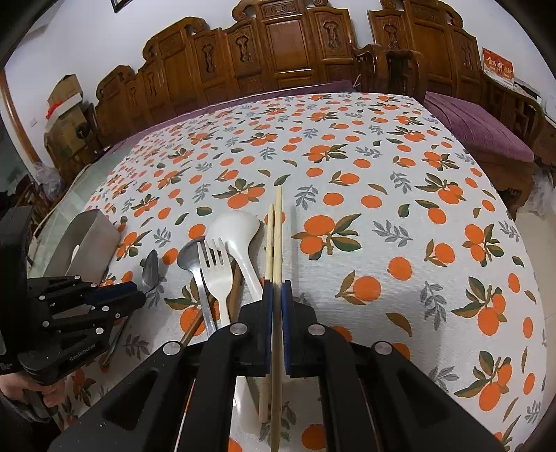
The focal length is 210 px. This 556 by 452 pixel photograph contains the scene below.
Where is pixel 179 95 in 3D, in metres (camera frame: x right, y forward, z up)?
(-0.631, 1.065, 0.900)

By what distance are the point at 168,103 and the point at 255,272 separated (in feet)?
4.884

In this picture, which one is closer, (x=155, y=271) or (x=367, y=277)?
(x=367, y=277)

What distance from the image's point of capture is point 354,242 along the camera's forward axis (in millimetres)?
175

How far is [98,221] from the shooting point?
0.213 metres

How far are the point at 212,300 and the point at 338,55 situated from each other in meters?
1.198

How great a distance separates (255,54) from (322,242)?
1.204 m

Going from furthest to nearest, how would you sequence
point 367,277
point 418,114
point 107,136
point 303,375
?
point 107,136 > point 418,114 > point 367,277 > point 303,375

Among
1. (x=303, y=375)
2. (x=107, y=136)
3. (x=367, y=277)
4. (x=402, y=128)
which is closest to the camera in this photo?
(x=303, y=375)

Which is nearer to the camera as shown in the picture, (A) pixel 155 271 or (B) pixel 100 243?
(A) pixel 155 271

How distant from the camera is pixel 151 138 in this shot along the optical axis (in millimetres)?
557

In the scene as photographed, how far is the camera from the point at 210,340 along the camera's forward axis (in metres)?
0.070

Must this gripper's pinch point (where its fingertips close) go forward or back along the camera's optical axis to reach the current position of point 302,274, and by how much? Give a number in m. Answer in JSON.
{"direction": "forward", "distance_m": 0.038}

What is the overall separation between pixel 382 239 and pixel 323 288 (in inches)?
2.70

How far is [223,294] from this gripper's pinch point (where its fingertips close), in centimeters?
5.3

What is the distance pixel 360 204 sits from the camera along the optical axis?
19.9 cm

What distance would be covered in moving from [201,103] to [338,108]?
108.1 cm

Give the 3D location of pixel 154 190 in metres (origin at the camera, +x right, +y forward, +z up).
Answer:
(-0.208, 0.316, 0.076)

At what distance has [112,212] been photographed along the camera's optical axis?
311 mm

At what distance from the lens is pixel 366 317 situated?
134mm

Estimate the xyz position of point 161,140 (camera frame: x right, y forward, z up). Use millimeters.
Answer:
(-322, 495, 262)

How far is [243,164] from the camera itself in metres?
0.290

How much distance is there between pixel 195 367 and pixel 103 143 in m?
2.270

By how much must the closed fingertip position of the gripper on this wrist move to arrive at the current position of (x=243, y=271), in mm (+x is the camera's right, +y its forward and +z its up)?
(-27, 36, 7)

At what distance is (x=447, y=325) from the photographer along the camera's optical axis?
110mm

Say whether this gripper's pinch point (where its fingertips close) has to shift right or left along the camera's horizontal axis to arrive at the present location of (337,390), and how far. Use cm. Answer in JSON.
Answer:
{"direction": "right", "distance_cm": 1.7}

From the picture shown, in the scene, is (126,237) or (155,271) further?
(126,237)
